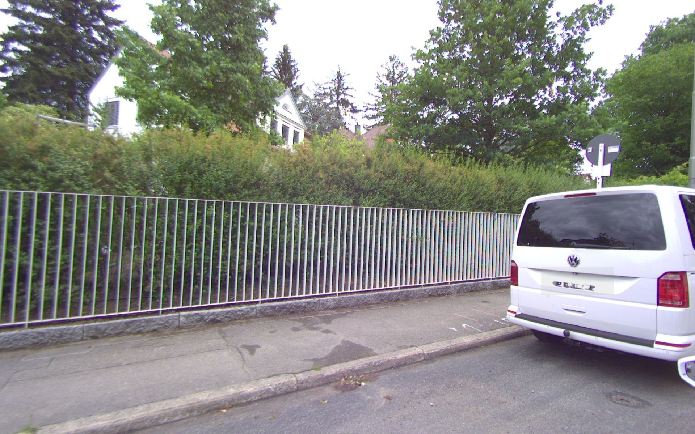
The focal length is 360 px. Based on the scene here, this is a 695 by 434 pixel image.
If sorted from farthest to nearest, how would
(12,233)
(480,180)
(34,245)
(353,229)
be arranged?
(480,180) → (353,229) → (34,245) → (12,233)

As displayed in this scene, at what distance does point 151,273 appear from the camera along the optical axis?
16.1 ft

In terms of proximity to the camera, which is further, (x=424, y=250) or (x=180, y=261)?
(x=424, y=250)

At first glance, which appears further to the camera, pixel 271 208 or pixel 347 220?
pixel 347 220

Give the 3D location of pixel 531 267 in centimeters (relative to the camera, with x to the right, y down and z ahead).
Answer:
(220, 56, 434)

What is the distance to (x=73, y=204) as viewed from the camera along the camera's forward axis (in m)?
4.36

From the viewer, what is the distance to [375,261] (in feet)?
21.4

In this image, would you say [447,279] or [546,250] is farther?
[447,279]

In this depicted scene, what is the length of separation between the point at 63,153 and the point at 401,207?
5.20m

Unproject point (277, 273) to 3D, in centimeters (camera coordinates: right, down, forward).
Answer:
(-123, 88, 602)

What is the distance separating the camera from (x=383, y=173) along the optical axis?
6.85 m

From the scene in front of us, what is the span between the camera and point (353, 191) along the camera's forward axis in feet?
21.1

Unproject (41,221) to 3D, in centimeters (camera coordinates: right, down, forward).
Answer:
(-359, 2, 415)

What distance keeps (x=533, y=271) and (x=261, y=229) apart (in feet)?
12.7

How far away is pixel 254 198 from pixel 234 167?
53cm

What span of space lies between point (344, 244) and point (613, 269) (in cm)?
426

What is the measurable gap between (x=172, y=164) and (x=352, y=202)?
2888 mm

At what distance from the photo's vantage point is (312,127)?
6343 mm

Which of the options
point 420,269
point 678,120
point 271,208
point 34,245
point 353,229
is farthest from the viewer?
point 678,120

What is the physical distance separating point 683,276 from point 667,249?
27cm

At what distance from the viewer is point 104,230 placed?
447cm

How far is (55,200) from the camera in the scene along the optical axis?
4.39m

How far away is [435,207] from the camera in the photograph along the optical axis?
7203mm
